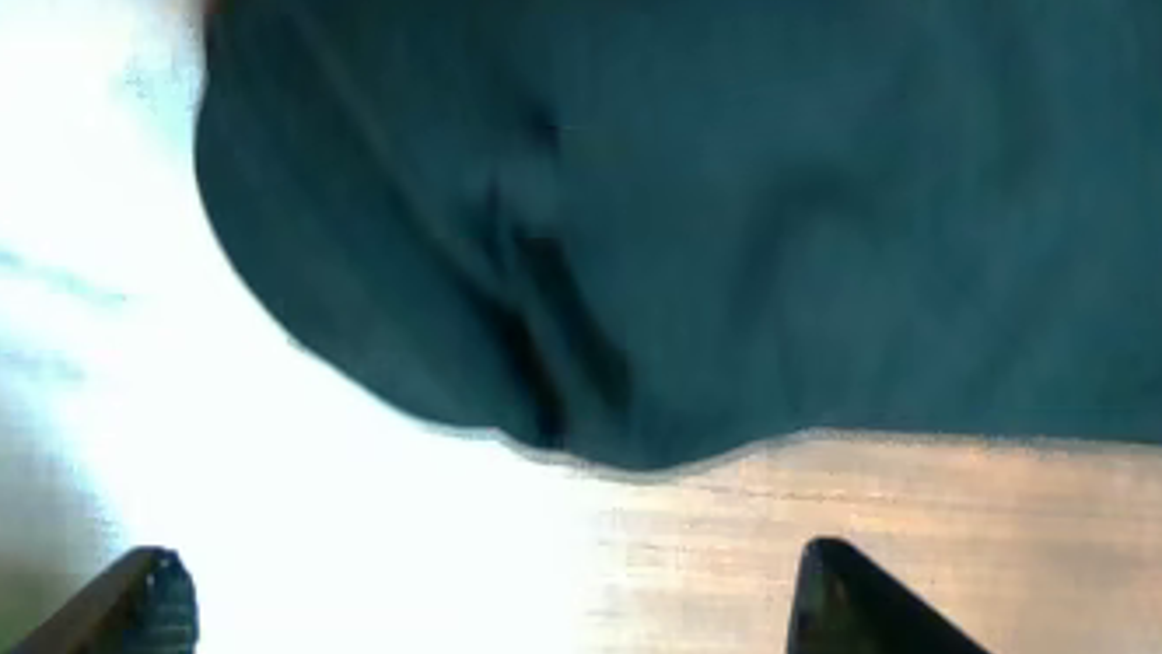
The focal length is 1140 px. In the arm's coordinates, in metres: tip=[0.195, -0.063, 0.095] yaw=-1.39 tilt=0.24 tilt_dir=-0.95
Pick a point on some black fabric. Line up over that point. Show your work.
Black fabric: at (897, 22)
Where the gripper would land: (329, 189)
Error right in the picture ≈ 0.094 m
Error up in the picture ≈ 0.027 m
Picture right, in the arm's axes = (cos(yaw), sin(yaw)) = (cos(-1.39), sin(-1.39)) = (0.180, -0.984)
Picture up, in the arm's axes = (-sin(yaw), cos(yaw)) = (0.984, 0.180)
Move = error right · picture right + error up · picture up = 0.094 · (0.180, -0.984) + 0.027 · (0.984, 0.180) = (0.043, -0.088) m
Target = tip + move = (0.195, -0.063) + (0.043, -0.088) = (0.238, -0.151) m
Distance to move = √(0.043² + (-0.088)²) = 0.098 m
Already lined up (within 0.02 m)? 0.098 ≥ 0.02, so no
